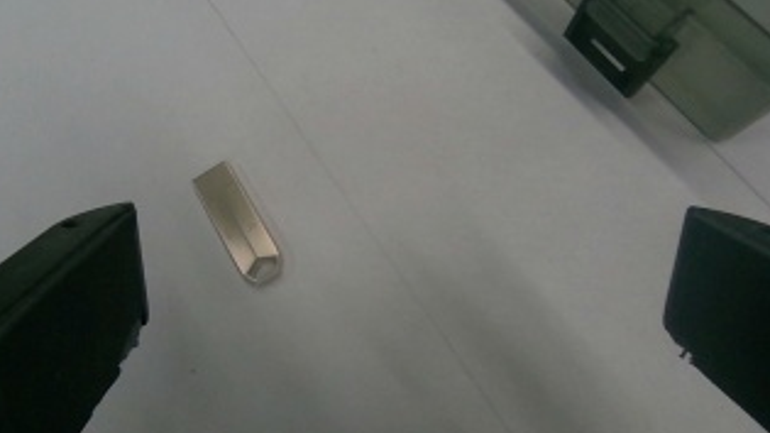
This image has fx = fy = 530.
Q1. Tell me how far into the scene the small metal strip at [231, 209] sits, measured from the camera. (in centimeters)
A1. About 15.6 cm from the camera.

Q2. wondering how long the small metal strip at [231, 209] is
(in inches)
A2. Looks like 1.5 in.

